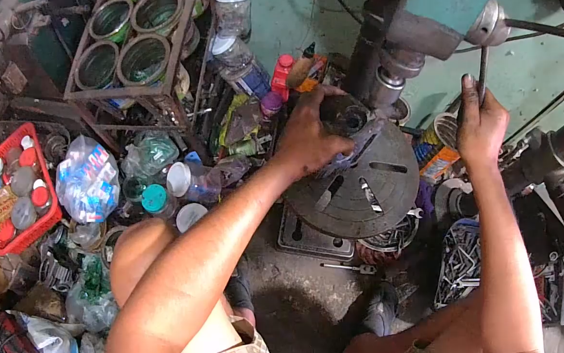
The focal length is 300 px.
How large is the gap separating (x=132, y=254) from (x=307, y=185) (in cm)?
30.9

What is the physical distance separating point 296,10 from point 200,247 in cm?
72.3

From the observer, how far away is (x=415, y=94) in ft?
3.020

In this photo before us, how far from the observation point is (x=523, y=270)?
27.3 centimetres

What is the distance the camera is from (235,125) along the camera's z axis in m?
0.870

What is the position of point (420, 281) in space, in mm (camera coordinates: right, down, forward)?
(443, 332, 831)

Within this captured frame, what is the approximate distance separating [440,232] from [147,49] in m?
1.017

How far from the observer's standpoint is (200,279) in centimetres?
28.2

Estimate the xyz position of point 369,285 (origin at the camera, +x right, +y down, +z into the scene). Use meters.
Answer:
(0.265, 0.331, 0.835)

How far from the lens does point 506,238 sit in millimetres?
292

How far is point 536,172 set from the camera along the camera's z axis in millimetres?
538

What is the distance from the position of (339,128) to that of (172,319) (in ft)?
1.085

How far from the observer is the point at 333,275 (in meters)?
0.836

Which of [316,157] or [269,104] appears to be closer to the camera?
[316,157]

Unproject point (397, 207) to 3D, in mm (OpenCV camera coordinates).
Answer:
(212, 55, 513)

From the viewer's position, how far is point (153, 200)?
67.8 cm

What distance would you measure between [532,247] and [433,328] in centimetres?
68.1

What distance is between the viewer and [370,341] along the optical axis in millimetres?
651

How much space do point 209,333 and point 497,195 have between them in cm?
46.5
